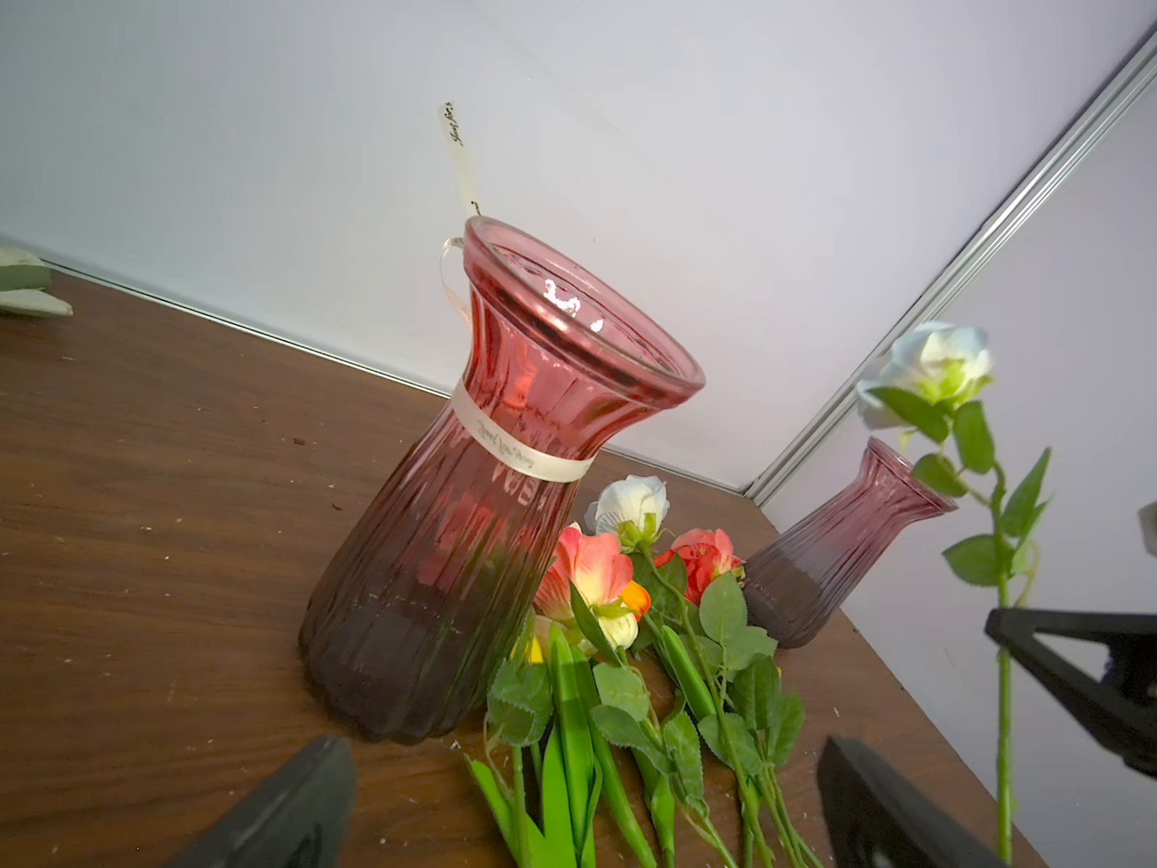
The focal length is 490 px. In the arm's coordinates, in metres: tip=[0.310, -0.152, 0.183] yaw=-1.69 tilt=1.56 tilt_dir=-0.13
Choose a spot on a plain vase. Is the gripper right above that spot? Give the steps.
Plain vase: pixel (432, 576)
Where the gripper would land: below the image
Offset right in the image: about -0.031 m
Offset up in the image: about 0.094 m
Image right, in the arm's axes = (cos(yaw), sin(yaw)) = (cos(-1.69), sin(-1.69)) = (-0.119, -0.993)
Image up, in the arm's axes = (-sin(yaw), cos(yaw)) = (0.993, -0.119)
Move = offset right * image right + offset up * image up = -0.031 * (-0.119, -0.993) + 0.094 * (0.993, -0.119) = (0.097, 0.020) m
New position = tip + move = (0.310, -0.152) + (0.097, 0.020) = (0.407, -0.132) m
Distance to move = sqrt(0.097^2 + 0.020^2) = 0.099 m
Lined up (within 0.02 m)? 0.099 >= 0.02, so no
